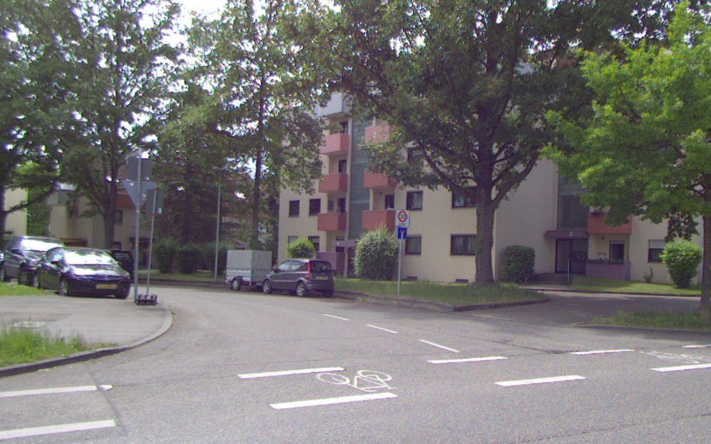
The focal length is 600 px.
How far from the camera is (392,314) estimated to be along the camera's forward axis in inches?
597

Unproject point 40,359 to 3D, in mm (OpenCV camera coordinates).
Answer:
(-4232, 1788, 8167)

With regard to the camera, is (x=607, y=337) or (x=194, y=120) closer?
(x=607, y=337)

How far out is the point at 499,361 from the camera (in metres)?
8.86

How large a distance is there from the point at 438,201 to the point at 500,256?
204 inches

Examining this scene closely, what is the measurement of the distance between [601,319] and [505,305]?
436 centimetres

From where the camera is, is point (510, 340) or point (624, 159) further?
point (624, 159)

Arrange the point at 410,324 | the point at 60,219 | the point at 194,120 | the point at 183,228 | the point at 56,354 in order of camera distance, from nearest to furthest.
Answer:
the point at 56,354 < the point at 410,324 < the point at 194,120 < the point at 183,228 < the point at 60,219

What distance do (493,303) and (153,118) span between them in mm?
25555

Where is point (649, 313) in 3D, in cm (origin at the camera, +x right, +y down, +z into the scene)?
(804, 239, 1583)

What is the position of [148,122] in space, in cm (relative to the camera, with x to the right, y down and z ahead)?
(-1262, -583, 3752)

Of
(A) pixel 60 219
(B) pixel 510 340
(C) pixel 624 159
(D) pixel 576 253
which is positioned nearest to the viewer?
(B) pixel 510 340

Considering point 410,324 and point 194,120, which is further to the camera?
point 194,120

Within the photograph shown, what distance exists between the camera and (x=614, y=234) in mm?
34699

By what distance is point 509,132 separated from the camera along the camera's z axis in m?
22.3

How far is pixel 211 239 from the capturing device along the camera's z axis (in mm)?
40287

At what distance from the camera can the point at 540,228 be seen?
1440 inches

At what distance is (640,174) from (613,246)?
24852mm

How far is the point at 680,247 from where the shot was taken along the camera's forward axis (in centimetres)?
2874

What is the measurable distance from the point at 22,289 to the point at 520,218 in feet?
86.8

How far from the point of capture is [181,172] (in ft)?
145

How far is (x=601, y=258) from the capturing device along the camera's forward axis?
1330 inches

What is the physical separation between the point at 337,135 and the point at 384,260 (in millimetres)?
11075
